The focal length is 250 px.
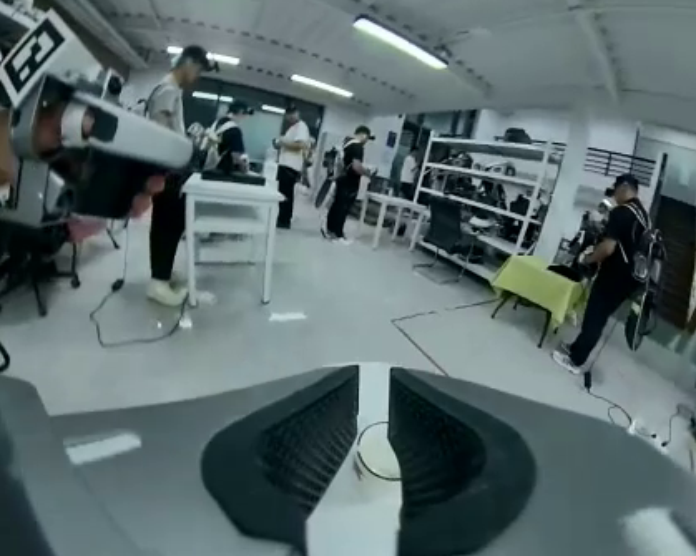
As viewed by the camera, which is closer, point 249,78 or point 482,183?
point 482,183

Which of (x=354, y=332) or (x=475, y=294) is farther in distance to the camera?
(x=475, y=294)

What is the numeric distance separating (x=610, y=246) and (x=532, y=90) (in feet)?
10.239

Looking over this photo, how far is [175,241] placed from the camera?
5.694 ft

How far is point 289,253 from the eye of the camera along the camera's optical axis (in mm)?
2939

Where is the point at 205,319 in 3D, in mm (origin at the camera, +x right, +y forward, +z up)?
(-998, 1671, -302)

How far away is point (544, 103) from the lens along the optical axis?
2.438m

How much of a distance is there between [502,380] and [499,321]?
0.884m

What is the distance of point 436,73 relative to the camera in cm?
326.1

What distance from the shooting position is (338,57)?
3.586m

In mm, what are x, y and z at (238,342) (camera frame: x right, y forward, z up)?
(-690, 1537, -412)

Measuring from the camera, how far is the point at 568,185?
2.208 meters

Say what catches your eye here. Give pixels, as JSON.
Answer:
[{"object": "cup", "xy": [376, 455]}]

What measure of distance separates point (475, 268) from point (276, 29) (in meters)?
4.861

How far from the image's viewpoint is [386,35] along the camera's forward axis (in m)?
2.086

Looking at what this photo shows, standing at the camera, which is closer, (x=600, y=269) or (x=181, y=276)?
(x=600, y=269)

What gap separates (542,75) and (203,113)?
23.525 feet

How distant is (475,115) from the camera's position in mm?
4030
